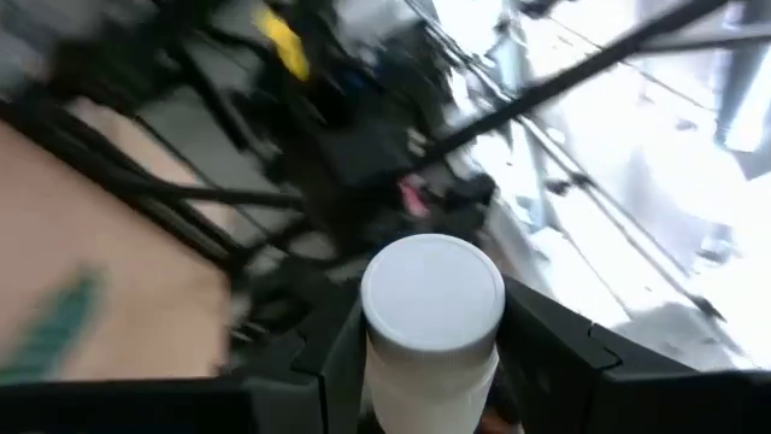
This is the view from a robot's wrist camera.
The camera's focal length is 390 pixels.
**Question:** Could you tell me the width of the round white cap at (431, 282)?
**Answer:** 3.4 centimetres

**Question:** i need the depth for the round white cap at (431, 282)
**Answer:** 9.7 centimetres

